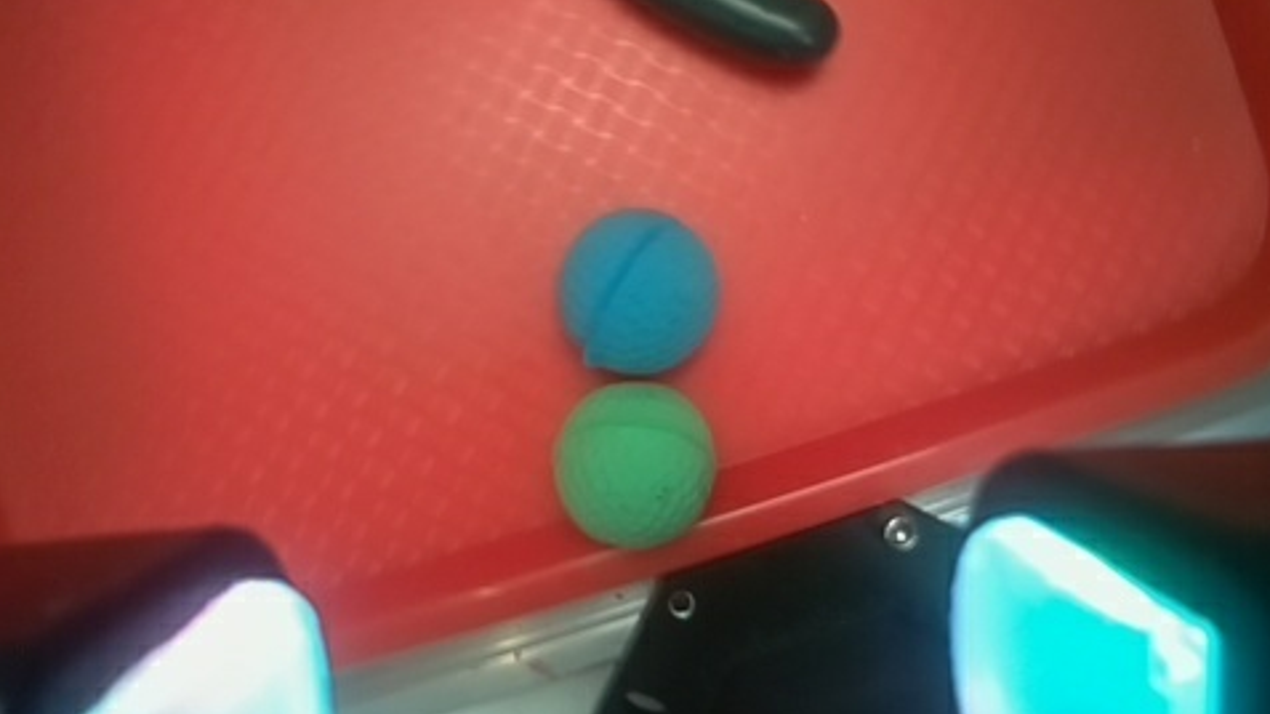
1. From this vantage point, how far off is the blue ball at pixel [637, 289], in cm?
Somewhere near 20.6 centimetres.
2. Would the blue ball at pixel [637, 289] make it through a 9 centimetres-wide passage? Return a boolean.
True
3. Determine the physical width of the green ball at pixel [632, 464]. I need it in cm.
It's about 3.8 centimetres across.
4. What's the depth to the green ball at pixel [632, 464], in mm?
Depth: 202 millimetres.
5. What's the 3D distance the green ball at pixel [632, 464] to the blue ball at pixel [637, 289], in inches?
My estimate is 1.6 inches.
